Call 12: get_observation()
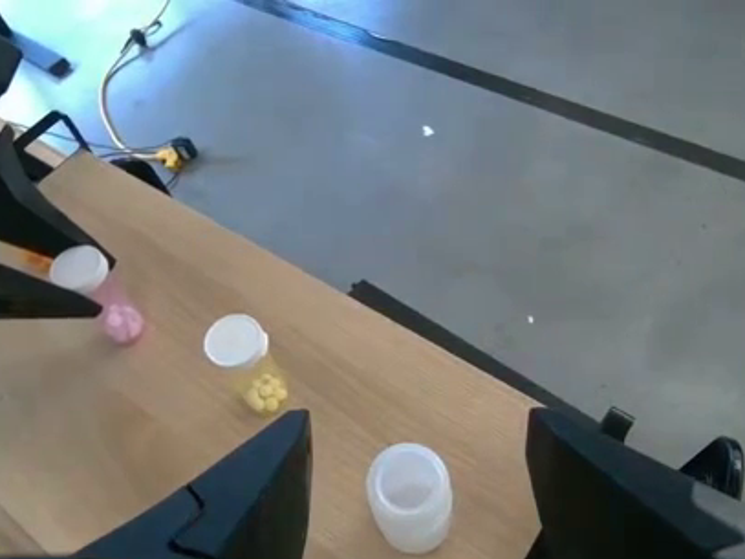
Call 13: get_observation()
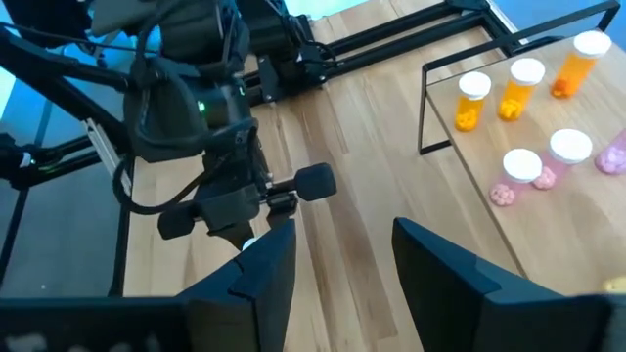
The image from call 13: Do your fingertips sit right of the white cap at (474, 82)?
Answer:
Nope.
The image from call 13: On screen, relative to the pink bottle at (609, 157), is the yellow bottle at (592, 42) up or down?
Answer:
up
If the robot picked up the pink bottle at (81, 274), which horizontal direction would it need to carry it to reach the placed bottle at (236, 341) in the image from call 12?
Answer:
right
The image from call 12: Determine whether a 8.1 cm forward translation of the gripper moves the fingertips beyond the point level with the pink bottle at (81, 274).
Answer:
Nope.
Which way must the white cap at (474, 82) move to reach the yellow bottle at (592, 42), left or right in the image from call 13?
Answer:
right
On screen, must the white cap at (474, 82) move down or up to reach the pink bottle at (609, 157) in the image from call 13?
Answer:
down
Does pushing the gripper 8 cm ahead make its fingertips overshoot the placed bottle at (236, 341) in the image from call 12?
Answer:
Nope.
